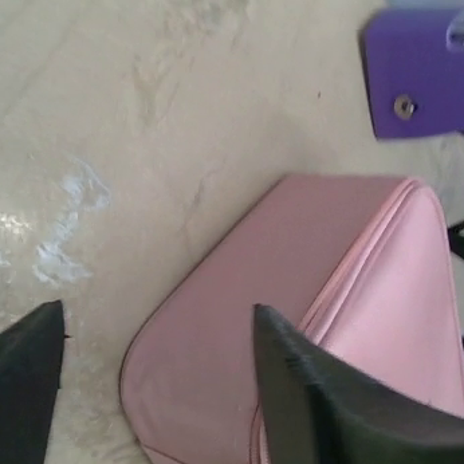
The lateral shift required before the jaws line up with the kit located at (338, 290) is 8 cm right.
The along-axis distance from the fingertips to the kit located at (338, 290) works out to 6 cm.
